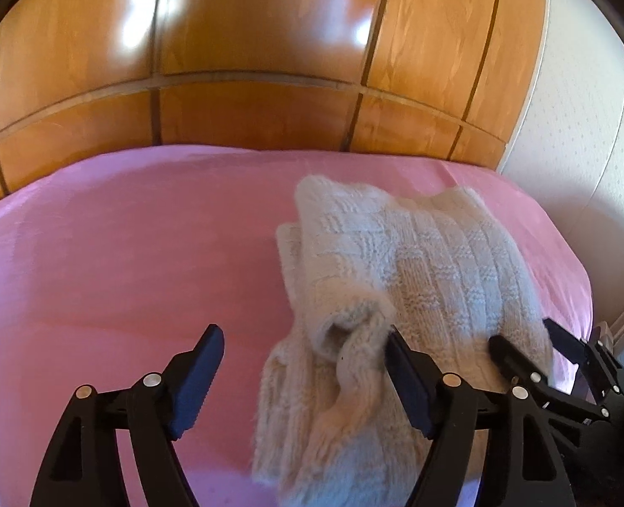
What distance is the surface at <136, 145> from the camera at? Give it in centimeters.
34.7
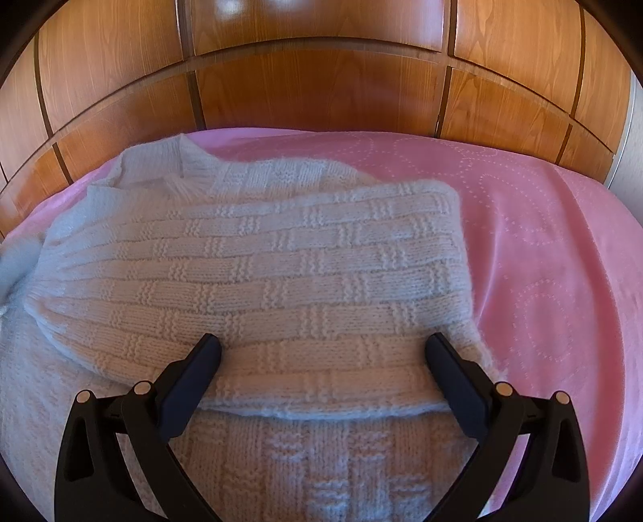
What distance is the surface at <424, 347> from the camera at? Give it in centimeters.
10.1
